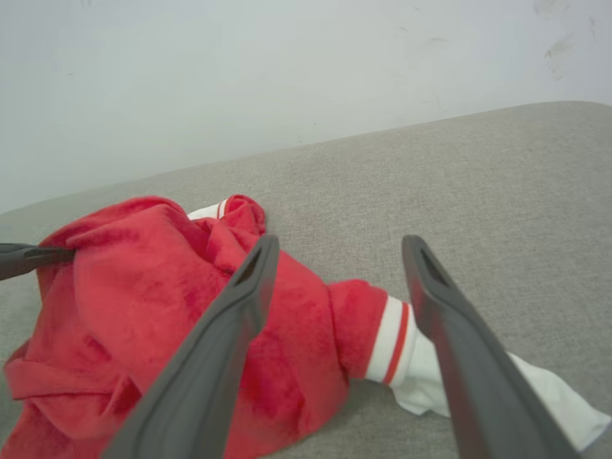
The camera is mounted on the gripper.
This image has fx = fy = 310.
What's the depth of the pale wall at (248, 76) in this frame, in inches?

About 22.0 inches from the camera.

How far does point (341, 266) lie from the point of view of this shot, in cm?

Around 24.4 centimetres.

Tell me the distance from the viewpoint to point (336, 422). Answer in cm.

It's roughly 17.2 centimetres from the lens.

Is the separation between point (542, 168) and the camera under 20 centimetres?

No

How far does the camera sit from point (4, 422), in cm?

It's 23.3 centimetres away.

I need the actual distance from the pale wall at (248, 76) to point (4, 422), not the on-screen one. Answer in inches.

Roughly 21.3 inches.

